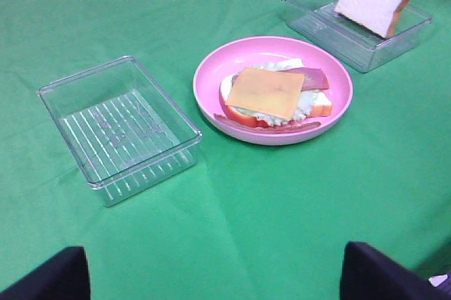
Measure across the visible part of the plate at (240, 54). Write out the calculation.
Physical size ≈ 20.7 cm
Edge pixels: (193, 90), (352, 90)
Apparent size = 352 - 193 = 159 px
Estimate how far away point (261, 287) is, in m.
0.367
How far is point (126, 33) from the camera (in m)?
0.654
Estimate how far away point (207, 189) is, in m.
0.441
